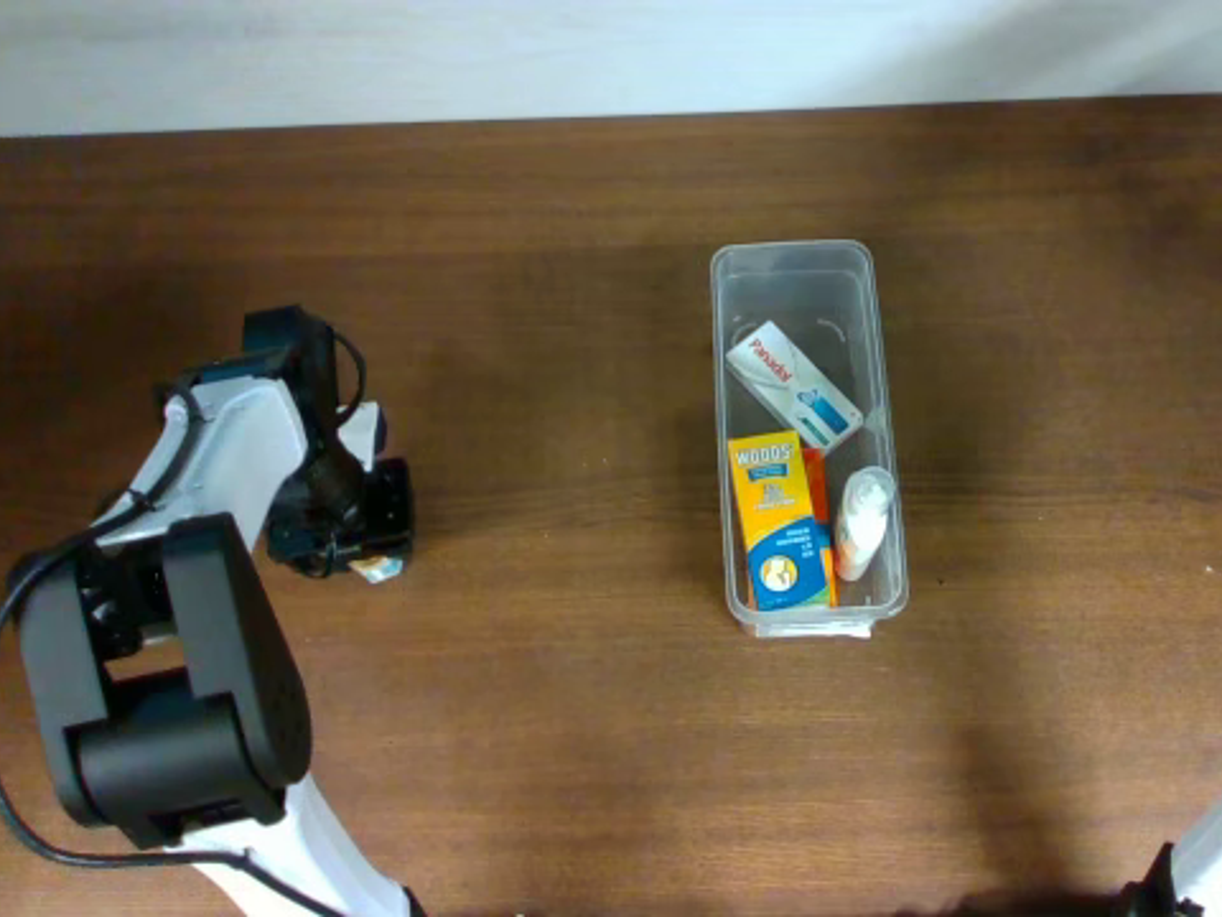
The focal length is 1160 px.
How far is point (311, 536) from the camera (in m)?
0.830
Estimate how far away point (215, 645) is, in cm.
49.2
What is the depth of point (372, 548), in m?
0.841
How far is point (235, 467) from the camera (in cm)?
58.2
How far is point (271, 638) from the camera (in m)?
0.520
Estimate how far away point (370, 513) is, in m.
0.836
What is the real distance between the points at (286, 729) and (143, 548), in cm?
10.1
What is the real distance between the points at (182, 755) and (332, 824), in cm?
14.4
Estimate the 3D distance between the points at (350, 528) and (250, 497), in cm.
23.6
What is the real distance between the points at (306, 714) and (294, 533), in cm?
32.6
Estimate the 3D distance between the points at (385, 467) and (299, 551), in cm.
8.6
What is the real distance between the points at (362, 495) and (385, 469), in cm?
4.8
